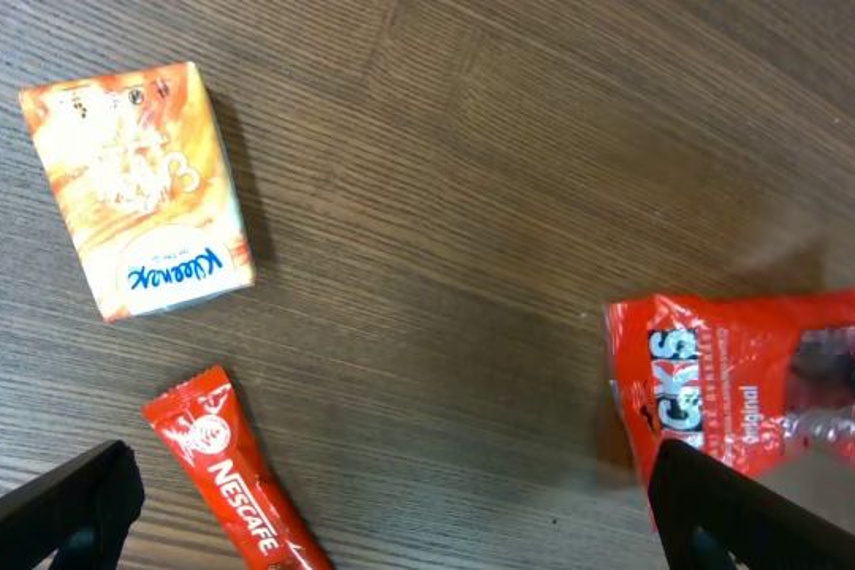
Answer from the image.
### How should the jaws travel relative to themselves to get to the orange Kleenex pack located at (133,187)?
8.1 cm to the left, 3.0 cm up, 8.6 cm forward

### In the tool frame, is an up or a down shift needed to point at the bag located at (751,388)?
down

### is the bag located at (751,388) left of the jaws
no

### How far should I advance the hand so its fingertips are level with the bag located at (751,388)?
11.0 cm

